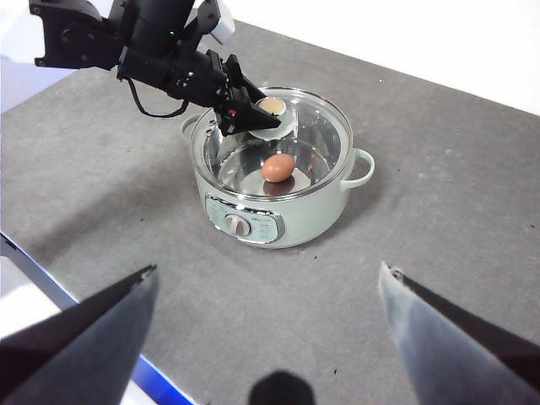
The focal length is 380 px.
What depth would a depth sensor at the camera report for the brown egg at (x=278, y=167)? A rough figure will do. Maybe 23 in.
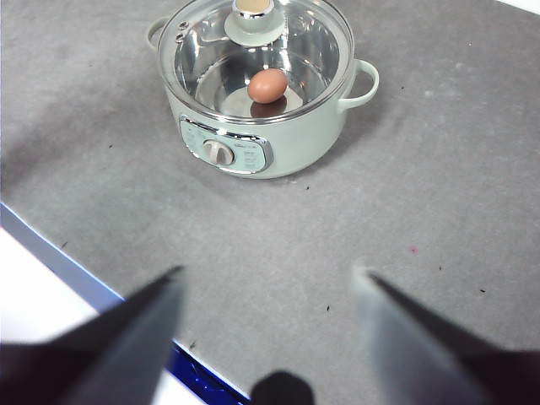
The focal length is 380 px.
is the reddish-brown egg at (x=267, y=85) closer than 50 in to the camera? yes
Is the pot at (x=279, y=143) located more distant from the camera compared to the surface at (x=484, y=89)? no
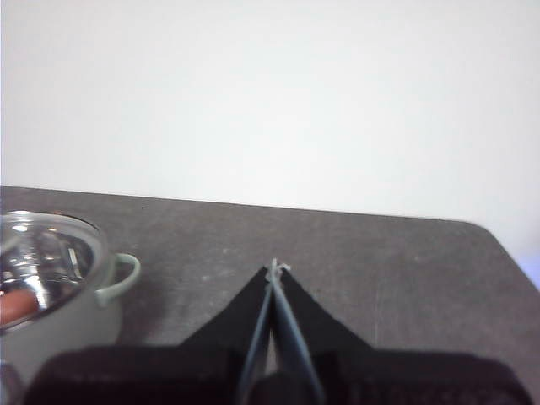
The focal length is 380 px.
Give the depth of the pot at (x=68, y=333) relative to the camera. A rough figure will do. It's roughly 15 in from the lens.
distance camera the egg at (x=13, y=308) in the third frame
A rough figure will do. Estimated at 17 in.
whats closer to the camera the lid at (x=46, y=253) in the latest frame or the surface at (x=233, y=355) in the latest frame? That's the surface at (x=233, y=355) in the latest frame.
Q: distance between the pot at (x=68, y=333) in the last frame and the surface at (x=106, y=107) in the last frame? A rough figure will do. The distance is about 21 in.
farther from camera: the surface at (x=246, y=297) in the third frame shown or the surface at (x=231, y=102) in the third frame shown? The surface at (x=231, y=102) in the third frame shown lies farther out.
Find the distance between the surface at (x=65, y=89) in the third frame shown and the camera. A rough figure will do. Maybe 30 in.
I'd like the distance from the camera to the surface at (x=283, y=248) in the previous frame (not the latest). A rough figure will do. 19 in.
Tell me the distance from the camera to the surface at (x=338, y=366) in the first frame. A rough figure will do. I'd estimate 19 in.
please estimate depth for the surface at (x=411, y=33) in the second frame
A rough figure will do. Somewhere near 26 in.
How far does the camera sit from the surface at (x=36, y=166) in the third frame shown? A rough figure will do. About 34 in.
